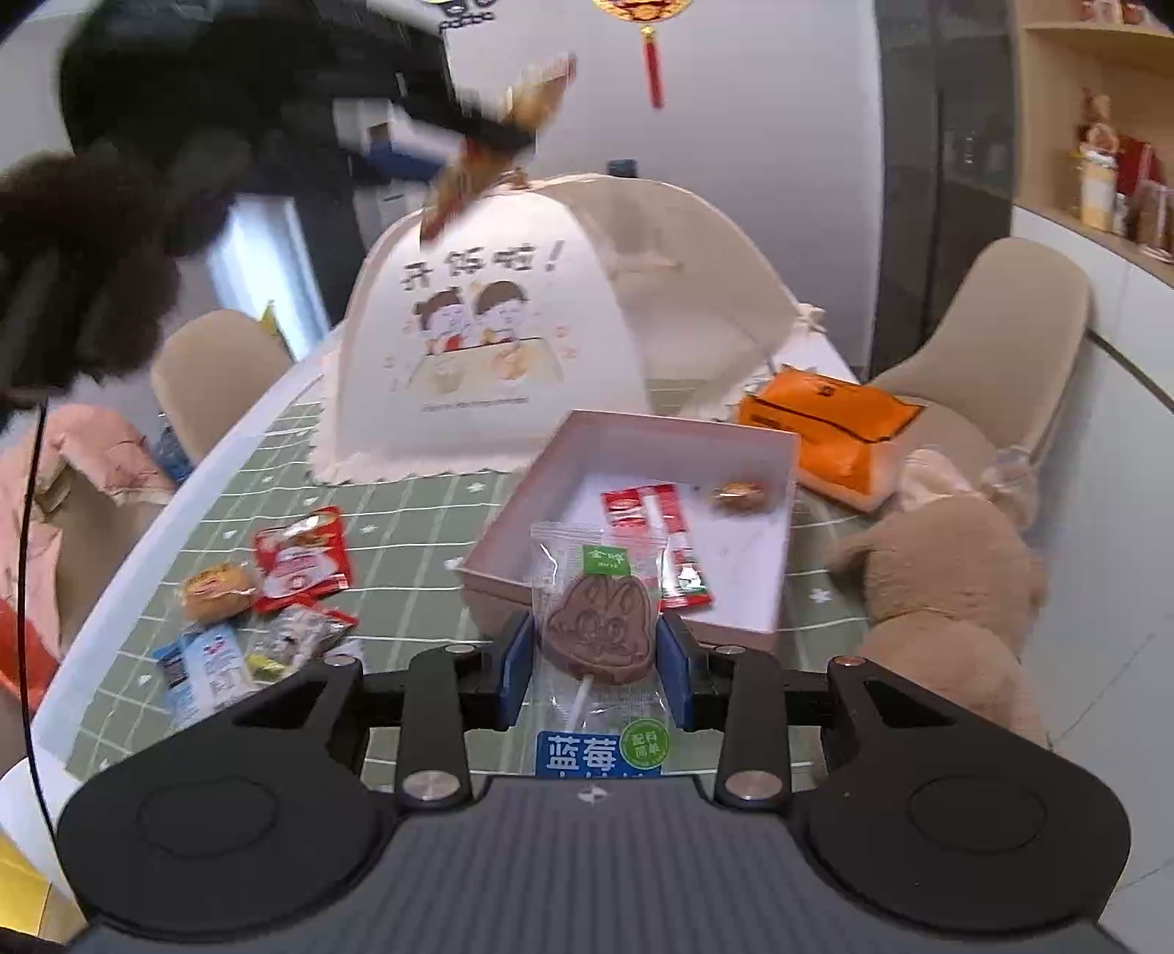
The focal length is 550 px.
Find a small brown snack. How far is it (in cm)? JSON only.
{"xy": [596, 634], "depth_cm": 13.6}
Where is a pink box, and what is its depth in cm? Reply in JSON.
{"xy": [596, 452], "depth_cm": 47.5}
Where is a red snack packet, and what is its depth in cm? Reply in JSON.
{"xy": [303, 561], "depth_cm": 42.9}
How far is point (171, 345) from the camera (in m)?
0.899
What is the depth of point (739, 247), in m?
0.654
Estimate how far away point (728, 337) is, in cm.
63.5
